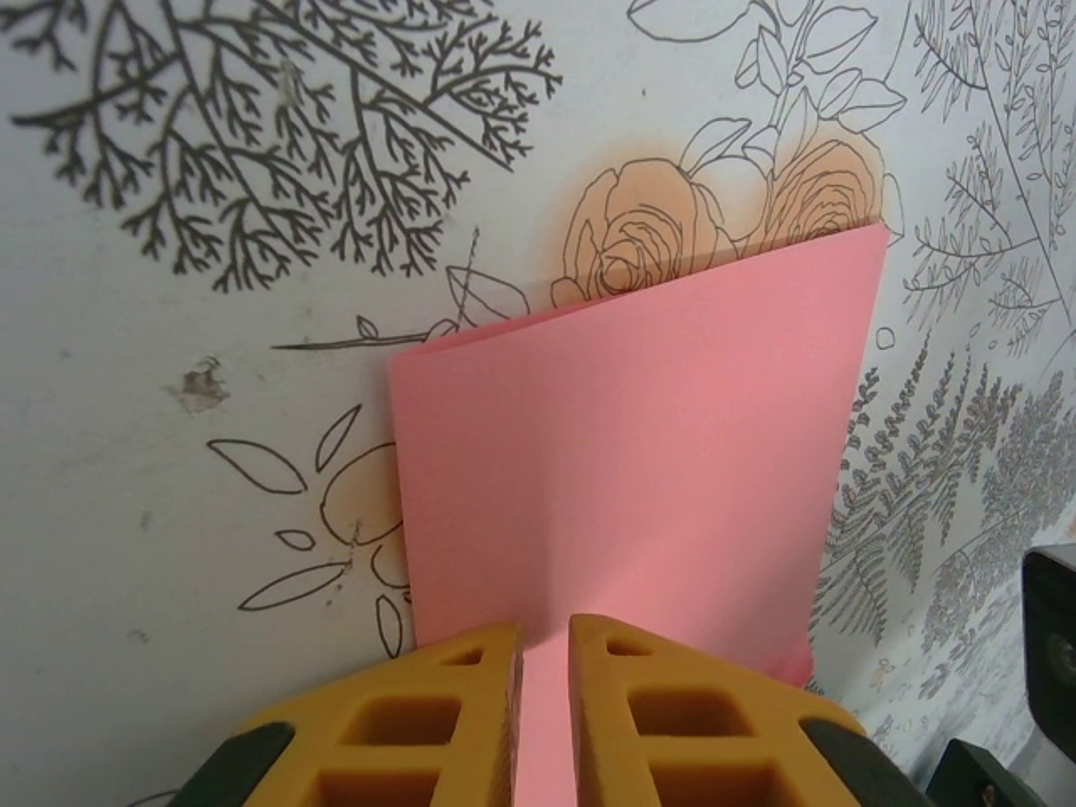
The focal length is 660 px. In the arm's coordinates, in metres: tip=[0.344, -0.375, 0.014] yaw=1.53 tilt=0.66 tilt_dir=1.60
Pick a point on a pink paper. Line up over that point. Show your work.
Pink paper: pixel (626, 458)
Spot straight below the gripper: (537, 644)
Error right in the image ≈ 0.016 m
Error up in the image ≈ 0.025 m
Image right, in the arm's axes = (cos(yaw), sin(yaw)) = (cos(1.53), sin(1.53)) = (0.041, 0.999)
Image up, in the arm's axes = (-sin(yaw), cos(yaw)) = (-0.999, 0.041)
Move = error right × image right + error up × image up = 0.016 × (0.041, 0.999) + 0.025 × (-0.999, 0.041) = (-0.024, 0.017) m
New position = tip + move = (0.344, -0.375) + (-0.024, 0.017) = (0.320, -0.358) m
Length of the move = √((-0.024)² + 0.017²) = 0.029 m
Lined up before moving (within 0.02 m)? 0.029 ≥ 0.02, so no
